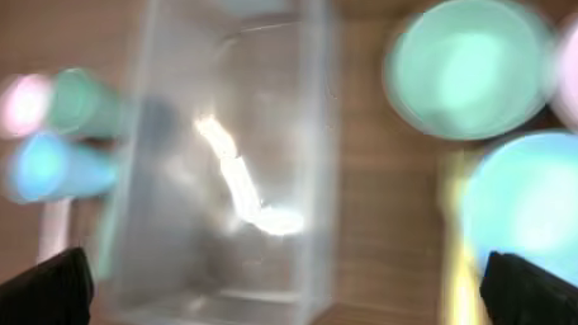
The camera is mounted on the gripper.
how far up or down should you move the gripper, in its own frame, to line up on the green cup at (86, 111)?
0.106 meters down
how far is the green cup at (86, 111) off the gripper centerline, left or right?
0.231 meters left
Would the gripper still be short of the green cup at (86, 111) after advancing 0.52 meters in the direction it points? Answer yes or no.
No
